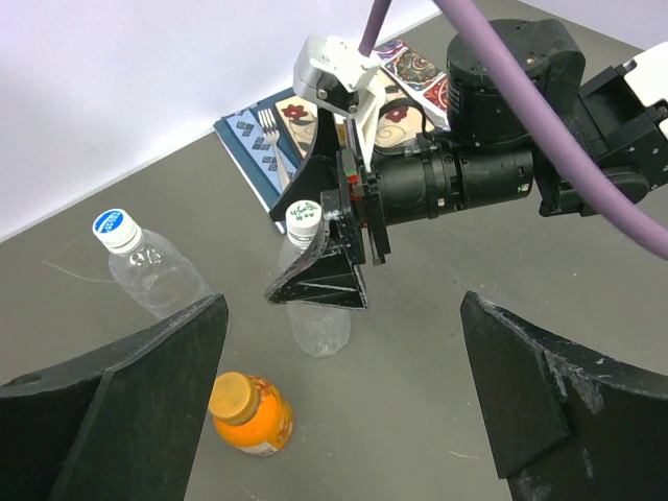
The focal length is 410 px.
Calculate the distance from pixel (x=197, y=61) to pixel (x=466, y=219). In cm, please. Approximately 50.1 cm.
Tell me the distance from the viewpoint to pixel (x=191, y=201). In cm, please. I'd estimate 63.5 cm.
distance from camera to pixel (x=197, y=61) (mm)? Depth: 668 mm.
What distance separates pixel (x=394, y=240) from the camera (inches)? It's about 21.6 in away.
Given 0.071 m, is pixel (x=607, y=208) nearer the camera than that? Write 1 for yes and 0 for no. 0
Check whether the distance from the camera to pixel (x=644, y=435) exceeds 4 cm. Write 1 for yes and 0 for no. 1
